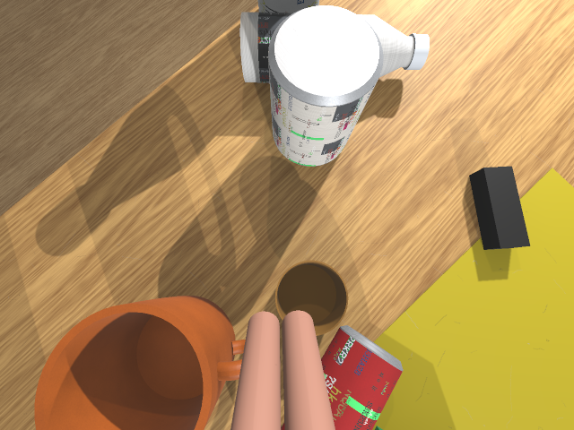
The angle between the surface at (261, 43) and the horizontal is 32 degrees.
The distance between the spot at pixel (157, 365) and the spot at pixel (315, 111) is 23.4 centimetres.
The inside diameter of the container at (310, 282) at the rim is 5.3 centimetres.
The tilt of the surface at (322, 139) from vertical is 0 degrees.
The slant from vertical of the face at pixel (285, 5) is 0 degrees.
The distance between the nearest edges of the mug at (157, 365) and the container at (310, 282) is 2.0 centimetres.
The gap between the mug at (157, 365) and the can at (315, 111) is 14.5 centimetres.
